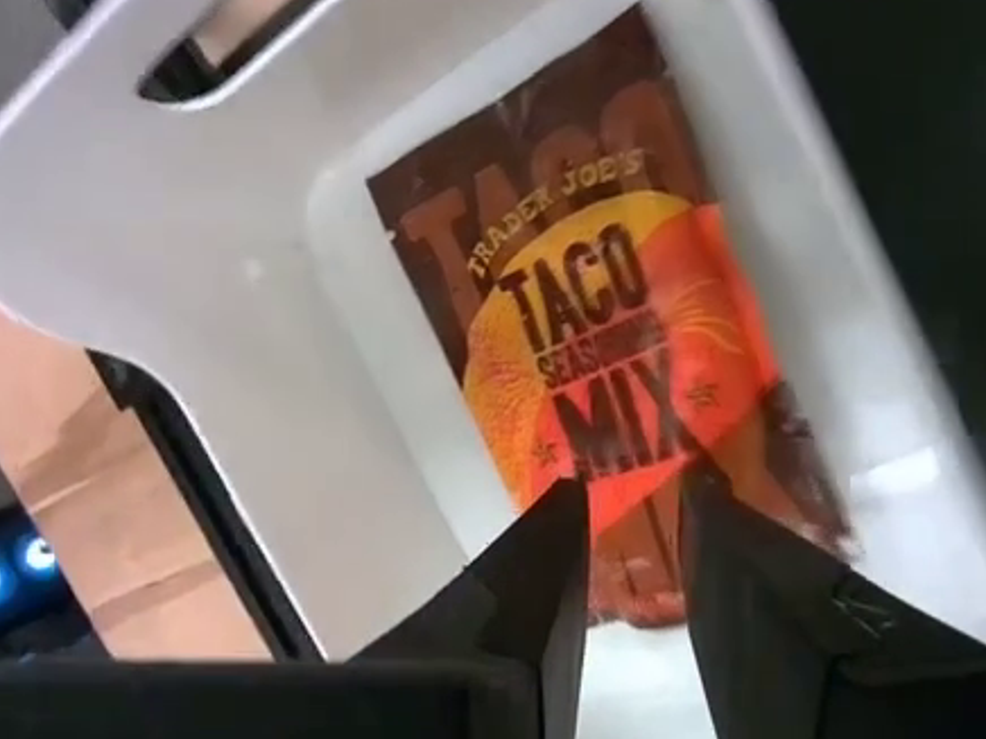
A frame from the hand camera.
tool tip to the taco seasoning packet at (618, 374), distance please
(in centimeters) Reply in plain English. That's about 6.5 centimetres.
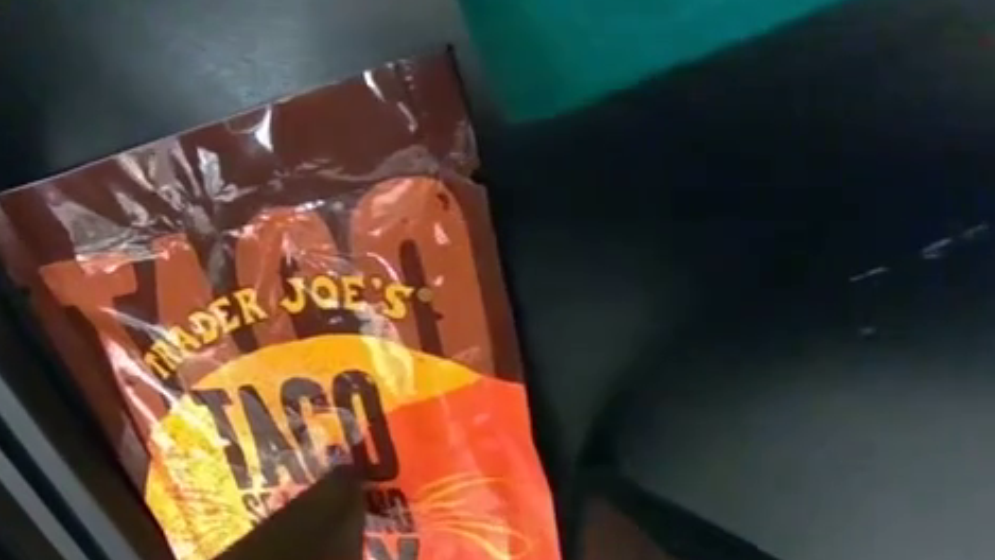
tool tip to the taco packet at (433, 446), distance please
(in centimeters) Reply in plain English. That's about 0.9 centimetres.
